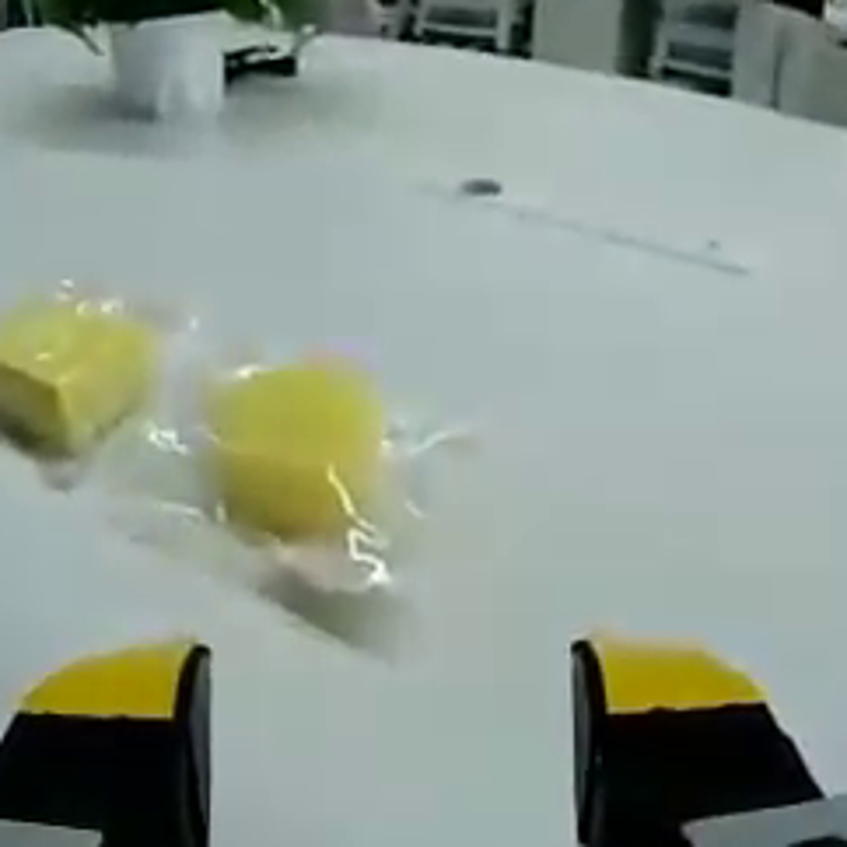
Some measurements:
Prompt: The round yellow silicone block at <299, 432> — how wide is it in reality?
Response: 0.072 m

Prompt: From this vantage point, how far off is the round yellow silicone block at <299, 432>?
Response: 0.313 m

